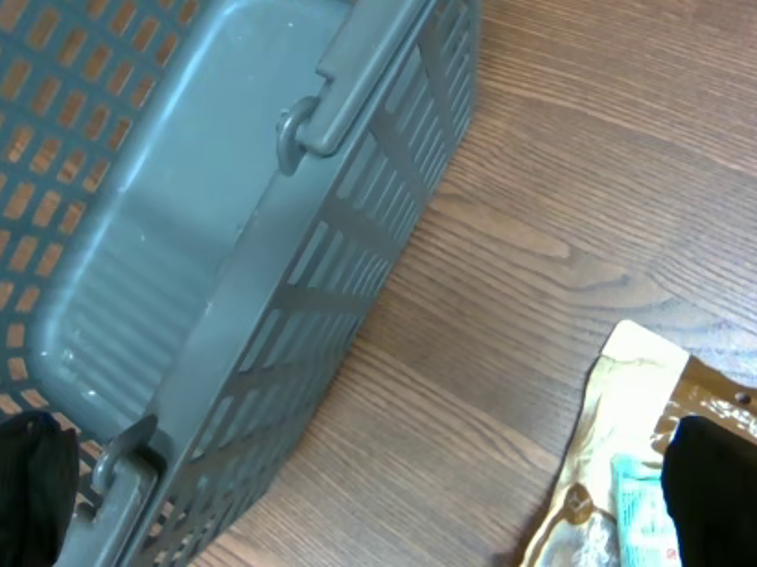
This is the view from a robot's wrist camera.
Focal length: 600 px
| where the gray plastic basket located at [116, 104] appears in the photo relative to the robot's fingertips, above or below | above |
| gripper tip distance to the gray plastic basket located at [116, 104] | 15.9 inches |
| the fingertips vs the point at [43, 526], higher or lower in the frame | higher |
